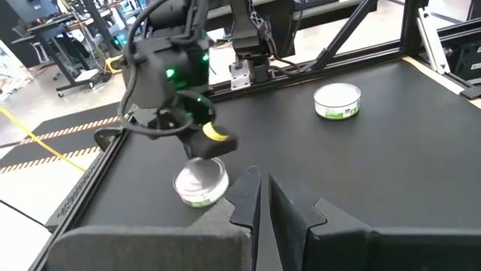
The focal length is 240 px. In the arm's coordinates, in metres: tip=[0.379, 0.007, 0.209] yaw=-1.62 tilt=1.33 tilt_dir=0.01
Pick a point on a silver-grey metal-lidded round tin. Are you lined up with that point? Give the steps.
Silver-grey metal-lidded round tin: pixel (201, 181)
Going straight down, the gripper lands: below the image
Offset right in the image ≈ -0.122 m
Offset up in the image ≈ 0.199 m
Image right, in the arm's axes = (cos(yaw), sin(yaw)) = (cos(-1.62), sin(-1.62)) = (-0.049, -0.999)
Image up, in the arm's axes = (-sin(yaw), cos(yaw)) = (0.999, -0.049)
Move = offset right × image right + offset up × image up = -0.122 × (-0.049, -0.999) + 0.199 × (0.999, -0.049) = (0.205, 0.112) m
New position = tip + move = (0.379, 0.007) + (0.205, 0.112) = (0.584, 0.119) m
Length of the move = √(0.205² + 0.112²) = 0.234 m
Lined up (within 0.02 m)? 0.234 ≥ 0.02, so no
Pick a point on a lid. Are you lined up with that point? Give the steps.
Lid: pixel (338, 94)
Going straight down, the gripper lands: below the image
Offset right in the image ≈ 0.141 m
Offset up in the image ≈ 0.359 m
Image right, in the arm's axes = (cos(yaw), sin(yaw)) = (cos(-1.62), sin(-1.62)) = (-0.049, -0.999)
Image up, in the arm's axes = (-sin(yaw), cos(yaw)) = (0.999, -0.049)
Move = offset right × image right + offset up × image up = 0.141 × (-0.049, -0.999) + 0.359 × (0.999, -0.049) = (0.352, -0.158) m
New position = tip + move = (0.379, 0.007) + (0.352, -0.158) = (0.731, -0.151) m
Length of the move = √(0.352² + (-0.158)²) = 0.386 m
Lined up (within 0.02 m)? 0.386 ≥ 0.02, so no
